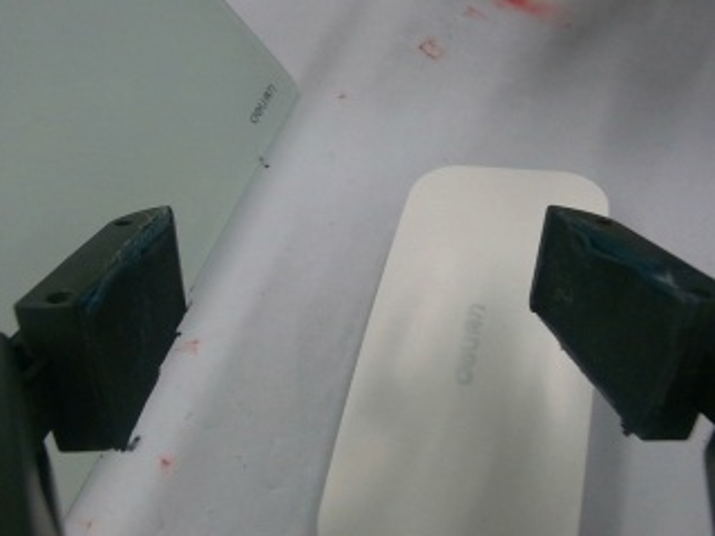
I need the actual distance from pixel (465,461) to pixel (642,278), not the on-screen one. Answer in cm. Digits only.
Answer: 9.0
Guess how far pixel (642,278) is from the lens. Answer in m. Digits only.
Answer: 0.077
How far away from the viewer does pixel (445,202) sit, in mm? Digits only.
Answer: 188
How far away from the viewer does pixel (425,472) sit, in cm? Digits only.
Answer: 14.7
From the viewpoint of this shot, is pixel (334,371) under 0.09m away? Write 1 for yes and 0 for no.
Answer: 0
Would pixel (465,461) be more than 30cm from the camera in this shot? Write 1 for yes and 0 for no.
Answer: 0
